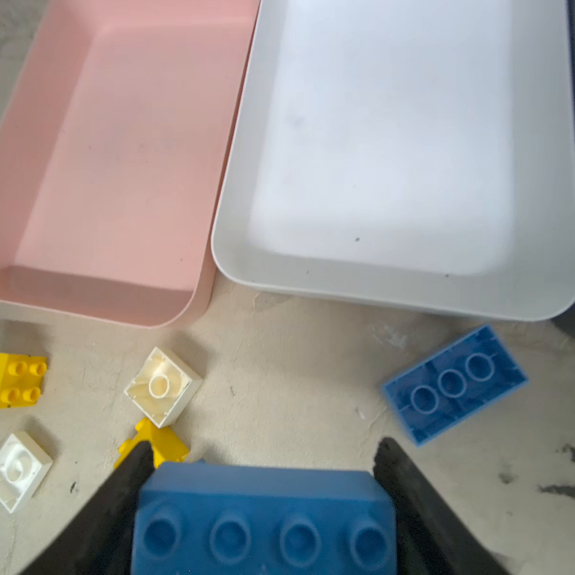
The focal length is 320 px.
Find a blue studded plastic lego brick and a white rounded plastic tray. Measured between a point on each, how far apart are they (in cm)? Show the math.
Blue studded plastic lego brick: pixel (221, 518), depth ≈ 6.7 cm
White rounded plastic tray: pixel (400, 194), depth ≈ 21.6 cm
Offset across the image ≈ 14.3 cm
Depth offset = 21.6 − 6.7 = 14.9 cm
Distance = √(offset across the image² + depth offset²) = √(14.3² + 14.9²) = 20.7 cm
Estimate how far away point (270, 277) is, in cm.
21.4
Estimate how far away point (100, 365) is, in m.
0.226
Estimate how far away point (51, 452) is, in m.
0.217
